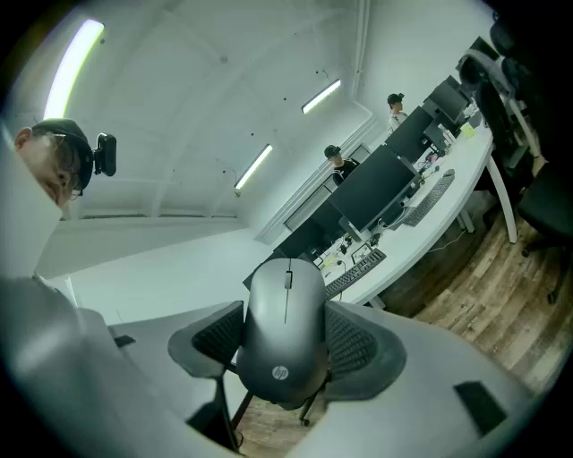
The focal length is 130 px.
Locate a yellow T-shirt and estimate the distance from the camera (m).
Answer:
No yellow T-shirt visible.
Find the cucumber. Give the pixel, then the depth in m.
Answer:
Not in the image.
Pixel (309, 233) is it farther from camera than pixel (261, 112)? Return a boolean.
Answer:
False
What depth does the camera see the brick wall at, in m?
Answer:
Not in the image.
